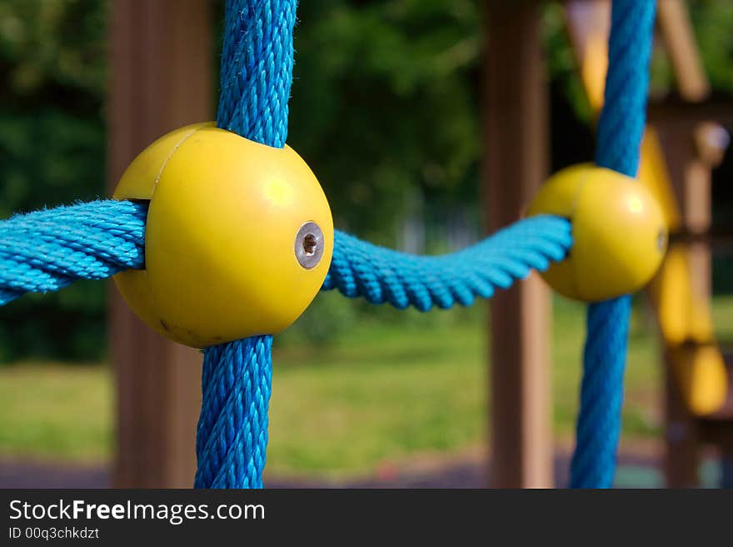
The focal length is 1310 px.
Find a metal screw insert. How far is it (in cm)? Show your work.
Position in the image: (309, 245)
Edge pixels: (307, 268), (310, 222)
Span in the image = √((310 - 307)² + (268 - 222)²) = 46 px
Actual span ≈ 1.2 cm
Distance from the camera = focal length · actual span / span in the image = 1310 · 1.2 / 46 = 34.2 cm
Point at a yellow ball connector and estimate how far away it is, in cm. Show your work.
Position in the image: (225, 237)
Edge pixels: (211, 123), (235, 338)
Span in the image = √((235 - 211)² + (338 - 123)²) = 216 px
Actual span ≈ 5.2 cm
Distance from the camera = focal length · actual span / span in the image = 1310 · 5.2 / 216 = 31.5 cm
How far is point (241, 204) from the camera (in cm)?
30.9
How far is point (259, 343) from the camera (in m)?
0.329
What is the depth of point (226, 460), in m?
0.327
